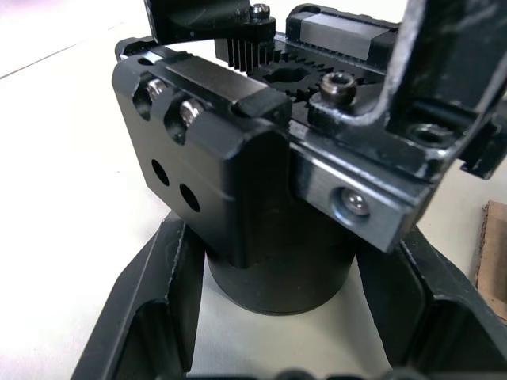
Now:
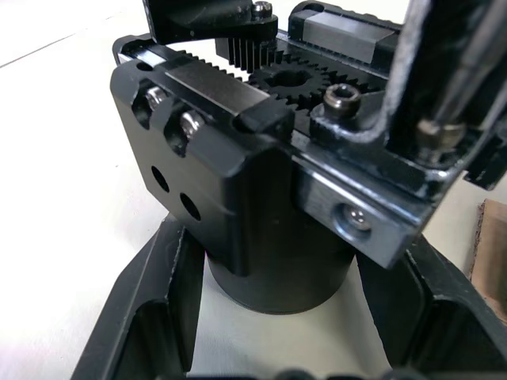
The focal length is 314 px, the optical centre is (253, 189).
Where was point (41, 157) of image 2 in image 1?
[44, 165]
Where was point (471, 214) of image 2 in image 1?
[475, 216]
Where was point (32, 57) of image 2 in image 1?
[36, 67]
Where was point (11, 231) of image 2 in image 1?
[13, 238]
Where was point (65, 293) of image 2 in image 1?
[66, 298]
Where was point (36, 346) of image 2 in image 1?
[37, 352]
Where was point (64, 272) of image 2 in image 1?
[65, 278]
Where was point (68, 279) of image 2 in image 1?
[69, 285]
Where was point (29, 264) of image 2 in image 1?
[31, 270]
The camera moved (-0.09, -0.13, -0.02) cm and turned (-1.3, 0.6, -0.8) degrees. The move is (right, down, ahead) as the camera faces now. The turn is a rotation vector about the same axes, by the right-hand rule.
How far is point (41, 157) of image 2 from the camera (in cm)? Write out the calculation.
In image 1: (44, 165)
Lens distortion: small
With the camera's turn undone = (44, 165) rotated by (1.3, -0.6, 0.8) degrees = (39, 155)
Disparity in x = 39 - 41 = -2 px, too small to triangulate
Estimated depth ≈ 13.8 cm
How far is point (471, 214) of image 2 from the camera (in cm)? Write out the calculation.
In image 1: (475, 216)
Lens distortion: small
With the camera's turn undone = (475, 216) rotated by (1.3, -0.6, 0.8) degrees = (469, 212)
Disparity in x = 469 - 471 = -2 px, too small to triangulate
Estimated depth ≈ 11.4 cm
